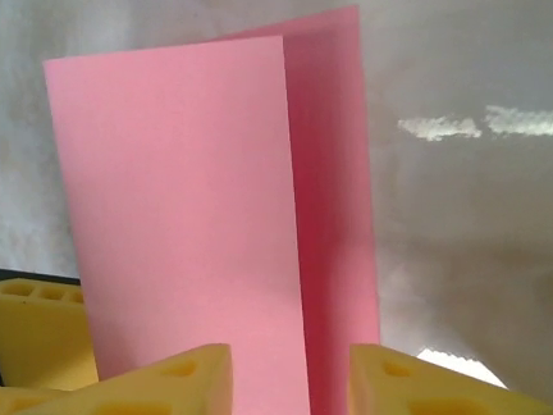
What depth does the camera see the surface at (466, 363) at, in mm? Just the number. 96
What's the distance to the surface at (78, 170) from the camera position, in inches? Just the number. 4.7
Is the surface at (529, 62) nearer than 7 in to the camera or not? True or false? true
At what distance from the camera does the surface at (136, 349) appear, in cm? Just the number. 12.8
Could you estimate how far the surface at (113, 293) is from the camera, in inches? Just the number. 5.0
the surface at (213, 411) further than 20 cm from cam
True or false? false
